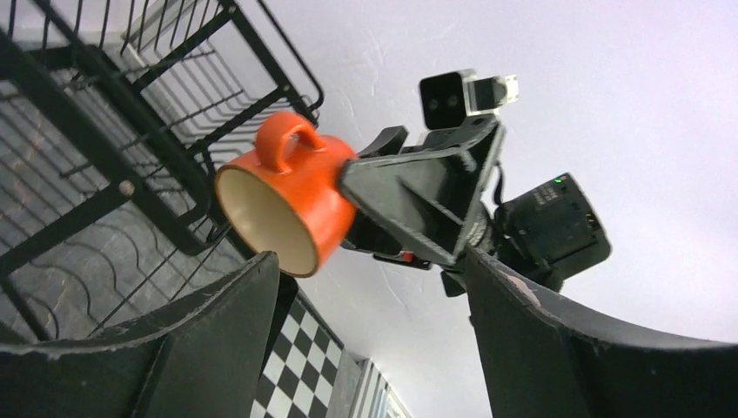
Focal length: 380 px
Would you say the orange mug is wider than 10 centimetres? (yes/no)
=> no
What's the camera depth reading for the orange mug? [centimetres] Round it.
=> 17 centimetres
